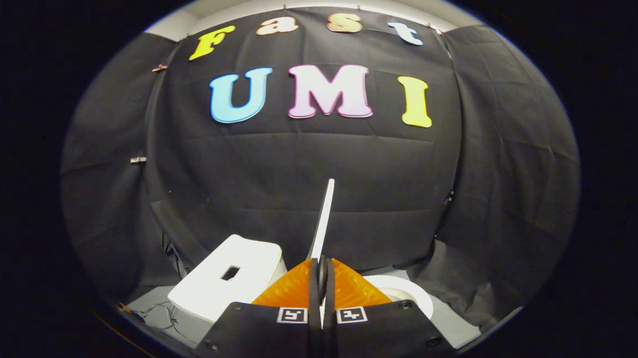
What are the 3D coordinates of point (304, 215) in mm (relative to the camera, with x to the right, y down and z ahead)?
(-62, 176, 739)

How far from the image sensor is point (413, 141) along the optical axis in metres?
0.68

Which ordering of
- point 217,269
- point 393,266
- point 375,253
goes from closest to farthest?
point 217,269
point 375,253
point 393,266

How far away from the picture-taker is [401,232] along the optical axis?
2.487ft

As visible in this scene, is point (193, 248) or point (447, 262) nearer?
point (447, 262)

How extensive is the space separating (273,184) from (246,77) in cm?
59.4

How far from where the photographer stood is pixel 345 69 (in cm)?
63.4

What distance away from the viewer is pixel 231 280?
0.895 feet

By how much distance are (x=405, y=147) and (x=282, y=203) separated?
581mm

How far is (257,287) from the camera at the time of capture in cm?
26.9

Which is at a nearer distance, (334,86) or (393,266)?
(334,86)

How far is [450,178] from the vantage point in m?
0.71

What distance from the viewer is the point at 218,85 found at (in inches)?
26.16

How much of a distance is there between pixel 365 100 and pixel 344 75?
159 millimetres

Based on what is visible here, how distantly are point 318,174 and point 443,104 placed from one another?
72.0 cm

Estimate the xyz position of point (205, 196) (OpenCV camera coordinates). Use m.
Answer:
(-0.556, 0.091, 0.753)

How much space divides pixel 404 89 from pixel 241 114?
0.72 m

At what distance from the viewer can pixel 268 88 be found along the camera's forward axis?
66.2cm

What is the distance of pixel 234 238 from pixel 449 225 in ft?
3.24

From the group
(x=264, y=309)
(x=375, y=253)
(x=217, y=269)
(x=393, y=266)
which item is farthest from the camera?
(x=393, y=266)

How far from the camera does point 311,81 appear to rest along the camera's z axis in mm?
649

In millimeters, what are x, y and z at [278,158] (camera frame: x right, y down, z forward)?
(-162, -97, 705)
